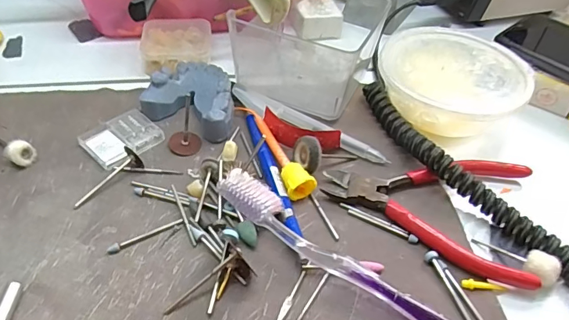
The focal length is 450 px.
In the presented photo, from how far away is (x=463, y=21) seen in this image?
0.439 m

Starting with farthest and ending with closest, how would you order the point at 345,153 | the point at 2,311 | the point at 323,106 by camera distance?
1. the point at 323,106
2. the point at 345,153
3. the point at 2,311

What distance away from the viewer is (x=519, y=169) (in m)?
0.297

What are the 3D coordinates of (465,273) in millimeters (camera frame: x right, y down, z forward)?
(98, 61, 243)

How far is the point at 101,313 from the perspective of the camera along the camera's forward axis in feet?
0.722

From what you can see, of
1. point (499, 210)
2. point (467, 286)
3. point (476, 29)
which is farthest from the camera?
point (476, 29)

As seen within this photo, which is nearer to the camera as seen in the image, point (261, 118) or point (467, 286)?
point (467, 286)

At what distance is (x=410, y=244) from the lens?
0.842 ft

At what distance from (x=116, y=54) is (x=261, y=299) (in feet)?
0.838

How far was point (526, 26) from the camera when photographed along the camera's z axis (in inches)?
18.35

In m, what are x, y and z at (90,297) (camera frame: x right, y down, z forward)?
(-0.097, 0.069, 0.225)

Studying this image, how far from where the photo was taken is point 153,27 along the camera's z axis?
0.375 m

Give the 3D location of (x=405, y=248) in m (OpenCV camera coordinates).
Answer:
(0.068, 0.050, 0.255)

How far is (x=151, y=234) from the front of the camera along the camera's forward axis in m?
0.252

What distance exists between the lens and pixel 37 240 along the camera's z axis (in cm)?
24.5

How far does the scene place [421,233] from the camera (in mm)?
254

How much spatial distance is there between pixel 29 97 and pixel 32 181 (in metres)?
0.088

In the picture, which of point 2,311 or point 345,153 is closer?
point 2,311

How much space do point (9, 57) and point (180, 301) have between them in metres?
0.271

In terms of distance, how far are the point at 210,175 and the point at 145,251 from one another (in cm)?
5.8

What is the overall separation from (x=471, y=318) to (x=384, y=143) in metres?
0.130

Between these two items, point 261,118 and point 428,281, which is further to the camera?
point 261,118

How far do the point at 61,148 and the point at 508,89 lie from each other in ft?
0.984
